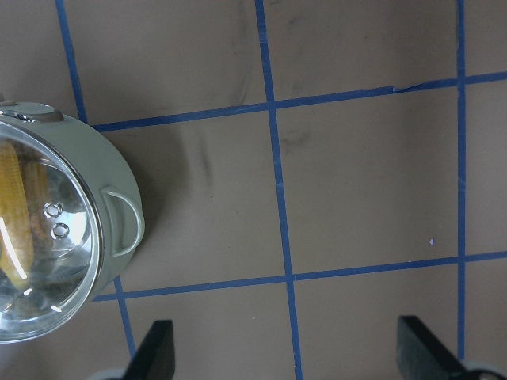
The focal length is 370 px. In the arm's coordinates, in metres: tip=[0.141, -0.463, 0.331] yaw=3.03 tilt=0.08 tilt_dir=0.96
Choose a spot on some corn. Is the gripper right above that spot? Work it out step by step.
Corn: at (17, 260)
Spot straight below the gripper: (274, 193)
Gap right in the picture ≈ -0.299 m
Gap up in the picture ≈ -0.062 m
Picture right, in the arm's axes = (cos(yaw), sin(yaw)) = (cos(3.03), sin(3.03)) = (-0.994, 0.111)
Picture up, in the arm's axes = (-sin(yaw), cos(yaw)) = (-0.111, -0.994)
Move = gap right × picture right + gap up × picture up = -0.299 × (-0.994, 0.111) + (-0.062) × (-0.111, -0.994) = (0.304, 0.028) m
New position = tip + move = (0.141, -0.463) + (0.304, 0.028) = (0.445, -0.435) m
Distance to move = √(0.304² + 0.028²) = 0.305 m
Lined up (within 0.02 m)? 0.305 ≥ 0.02, so no
